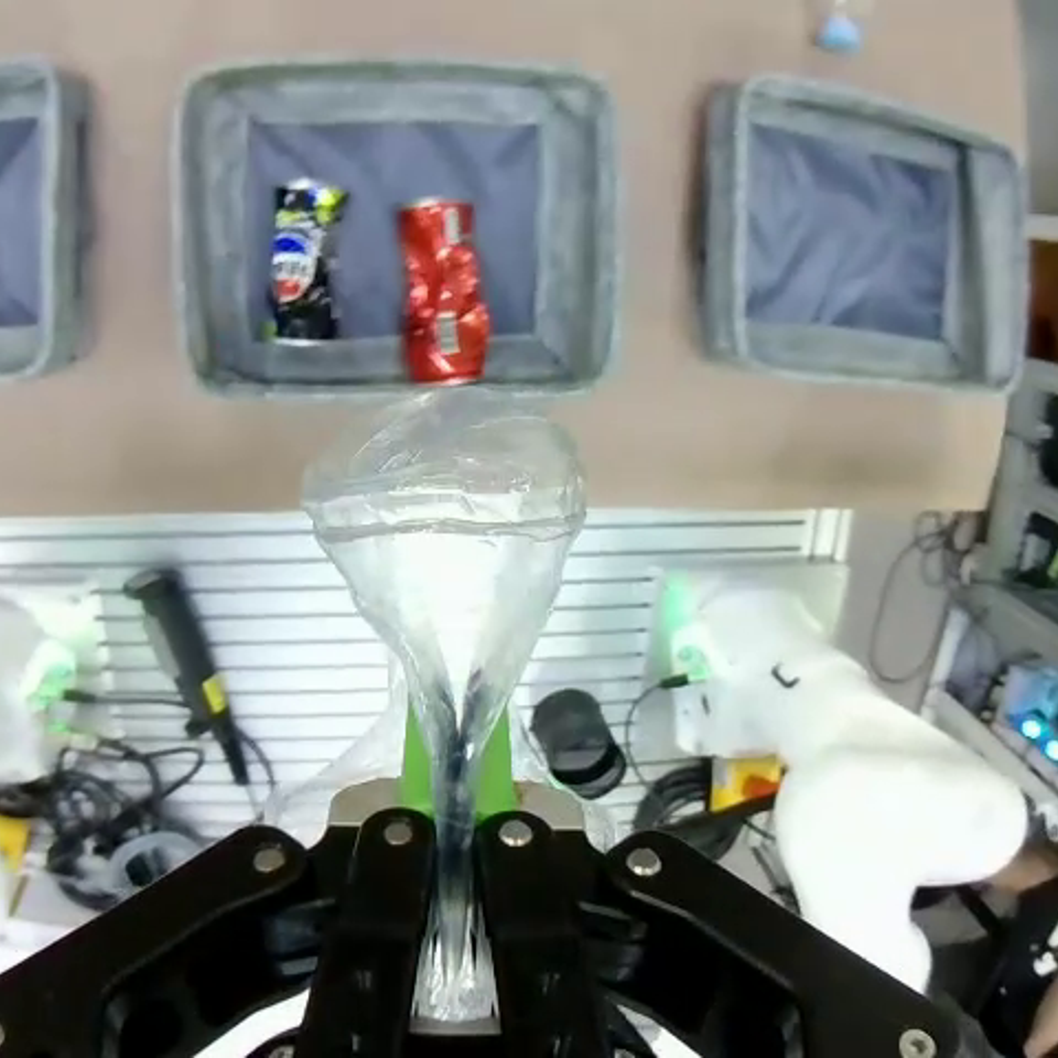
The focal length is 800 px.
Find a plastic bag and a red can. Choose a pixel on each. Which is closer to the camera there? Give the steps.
Plastic bag: pixel (437, 563), depth ≈ 13.6 cm
Red can: pixel (446, 314), depth ≈ 51.9 cm
Depths: 13.6 < 51.9
Closer to the camera: plastic bag
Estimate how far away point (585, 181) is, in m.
0.513
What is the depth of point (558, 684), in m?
0.856
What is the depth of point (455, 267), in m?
0.505
